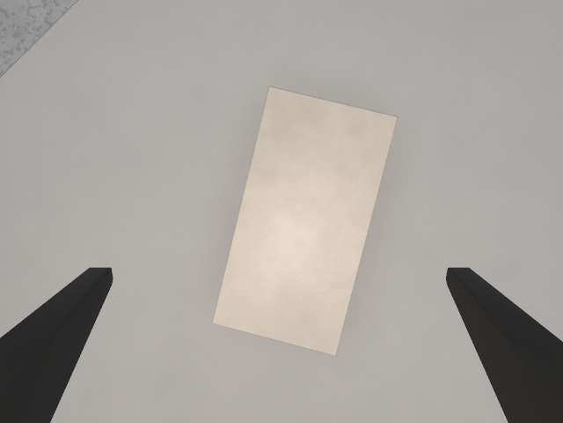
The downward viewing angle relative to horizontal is 85°.
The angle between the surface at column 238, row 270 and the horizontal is 0°.
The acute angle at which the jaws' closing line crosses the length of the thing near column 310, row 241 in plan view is 76°.
